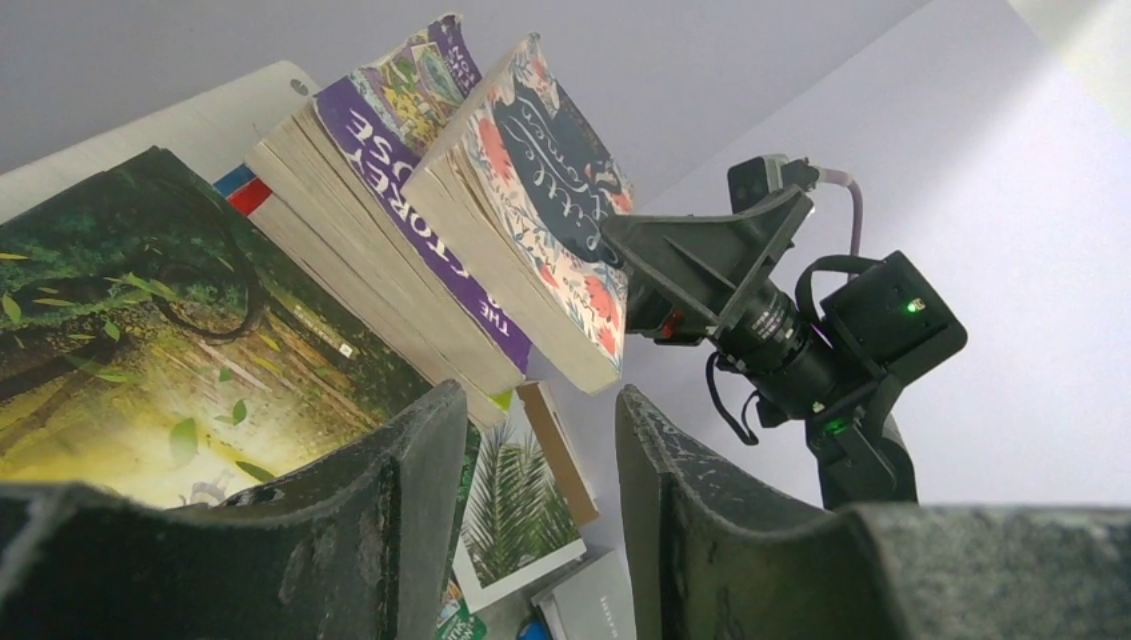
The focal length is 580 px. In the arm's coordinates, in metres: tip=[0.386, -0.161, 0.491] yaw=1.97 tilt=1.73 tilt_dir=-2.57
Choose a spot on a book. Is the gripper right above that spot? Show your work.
Book: pixel (516, 186)
Going straight down, the gripper lands at: (376, 499)
Offset right in the picture ≈ -0.010 m (measured in the arm's xy plane; from this camera angle, the point appears right of the landing spot)
Offset up in the picture ≈ 0.128 m
Picture right, in the arm's axes = (cos(yaw), sin(yaw)) = (cos(1.97), sin(1.97)) = (-0.389, 0.921)
Picture up, in the arm's axes = (-sin(yaw), cos(yaw)) = (-0.921, -0.389)
Move = offset right · picture right + offset up · picture up = -0.010 · (-0.389, 0.921) + 0.128 · (-0.921, -0.389) = (-0.114, -0.059) m
Target = tip + move = (0.386, -0.161) + (-0.114, -0.059) = (0.272, -0.220) m
Length of the move = √((-0.114)² + (-0.059)²) = 0.128 m
Lined up (within 0.02 m)? 0.128 ≥ 0.02, so no
